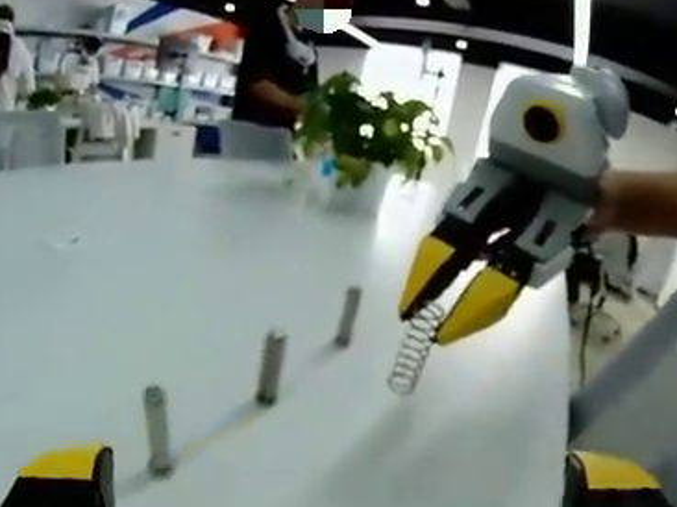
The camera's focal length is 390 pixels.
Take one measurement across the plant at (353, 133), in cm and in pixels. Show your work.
Actual size ≈ 32.5 cm
Edge pixels: (304, 114), (430, 162)
Size in the image = √((430 - 304)² + (162 - 114)²) = 135 px
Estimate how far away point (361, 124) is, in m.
0.840
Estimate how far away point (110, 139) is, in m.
2.242
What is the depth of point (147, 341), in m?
0.291
